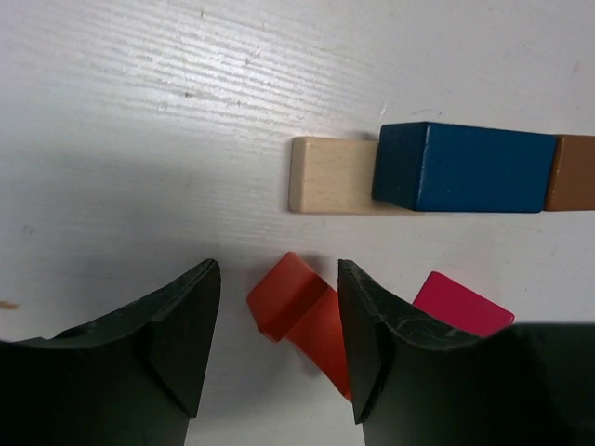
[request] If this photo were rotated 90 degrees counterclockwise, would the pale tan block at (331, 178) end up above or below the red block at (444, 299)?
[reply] below
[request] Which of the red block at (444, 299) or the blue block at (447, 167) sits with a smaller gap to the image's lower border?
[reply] the red block
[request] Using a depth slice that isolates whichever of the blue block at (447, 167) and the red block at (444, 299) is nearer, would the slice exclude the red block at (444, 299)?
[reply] yes
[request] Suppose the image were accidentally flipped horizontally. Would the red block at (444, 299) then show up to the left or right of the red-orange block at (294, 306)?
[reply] left
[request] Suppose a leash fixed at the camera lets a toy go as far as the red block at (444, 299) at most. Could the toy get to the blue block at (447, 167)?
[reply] yes
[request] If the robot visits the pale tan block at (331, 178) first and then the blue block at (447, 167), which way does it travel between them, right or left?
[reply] right
